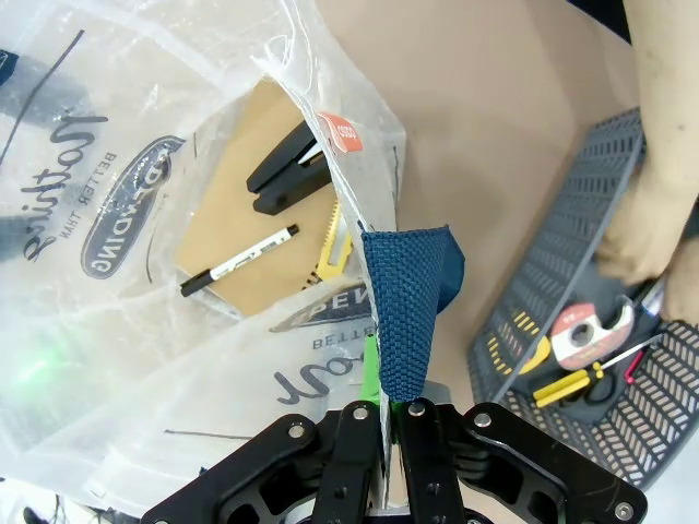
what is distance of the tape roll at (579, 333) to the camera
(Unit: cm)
That's 33.1 centimeters.
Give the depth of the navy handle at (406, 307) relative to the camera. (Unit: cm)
Approximately 10.2 centimeters.
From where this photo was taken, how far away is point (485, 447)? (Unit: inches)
Roughly 3.5 inches.
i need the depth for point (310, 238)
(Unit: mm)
Looks like 372 millimeters.
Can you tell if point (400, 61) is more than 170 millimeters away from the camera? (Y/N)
Y
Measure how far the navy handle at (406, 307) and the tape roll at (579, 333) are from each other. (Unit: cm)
About 31.1 centimeters apart.
